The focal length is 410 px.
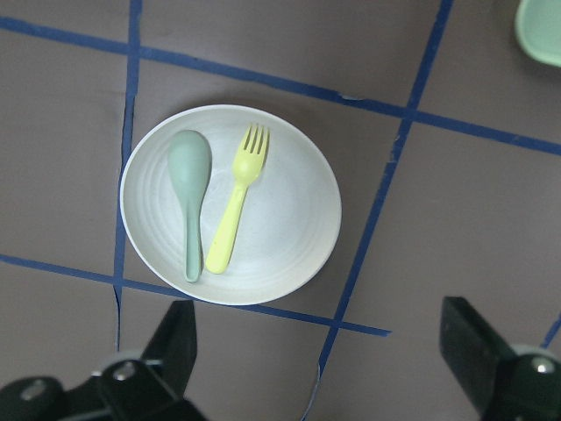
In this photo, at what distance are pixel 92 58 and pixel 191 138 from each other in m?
0.103

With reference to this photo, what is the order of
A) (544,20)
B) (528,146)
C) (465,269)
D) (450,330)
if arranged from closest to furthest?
(450,330) → (544,20) → (528,146) → (465,269)

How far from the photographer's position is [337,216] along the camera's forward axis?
0.379 metres

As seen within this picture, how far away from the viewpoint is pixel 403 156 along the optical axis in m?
0.377

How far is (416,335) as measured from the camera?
46.2 cm

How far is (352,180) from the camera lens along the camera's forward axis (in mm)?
388

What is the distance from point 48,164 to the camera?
381mm

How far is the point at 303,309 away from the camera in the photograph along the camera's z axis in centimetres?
45.0

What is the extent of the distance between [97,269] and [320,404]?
309 mm

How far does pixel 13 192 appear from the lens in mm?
393

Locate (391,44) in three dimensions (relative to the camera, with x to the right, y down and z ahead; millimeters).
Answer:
(86, -136, 338)

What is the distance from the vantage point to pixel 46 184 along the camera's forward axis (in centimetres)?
39.0

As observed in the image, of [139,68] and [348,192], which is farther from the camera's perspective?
[348,192]

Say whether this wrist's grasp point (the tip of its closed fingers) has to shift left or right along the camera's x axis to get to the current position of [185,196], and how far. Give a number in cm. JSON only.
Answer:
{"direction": "left", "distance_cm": 10.6}

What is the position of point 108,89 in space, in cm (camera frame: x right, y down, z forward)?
(-15.5, -10.3, 35.4)

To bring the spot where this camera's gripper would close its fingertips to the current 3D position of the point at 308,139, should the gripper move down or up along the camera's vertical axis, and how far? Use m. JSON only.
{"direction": "up", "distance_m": 0.098}

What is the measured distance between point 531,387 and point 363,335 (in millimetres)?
387

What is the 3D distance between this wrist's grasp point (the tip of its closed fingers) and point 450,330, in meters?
0.048

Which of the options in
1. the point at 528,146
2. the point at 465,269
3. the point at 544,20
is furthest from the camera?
the point at 465,269

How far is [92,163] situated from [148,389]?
337 mm

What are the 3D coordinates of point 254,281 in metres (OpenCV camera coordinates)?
(-0.034, 0.074, 0.422)

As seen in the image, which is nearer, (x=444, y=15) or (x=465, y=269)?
(x=444, y=15)

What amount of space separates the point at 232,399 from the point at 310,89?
38.0 centimetres

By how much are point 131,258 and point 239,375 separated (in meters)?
0.193

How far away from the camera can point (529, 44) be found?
33.2cm

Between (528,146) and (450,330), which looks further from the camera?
(528,146)

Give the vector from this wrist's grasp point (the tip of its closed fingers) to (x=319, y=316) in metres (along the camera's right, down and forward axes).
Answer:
(0.024, 0.079, 0.294)
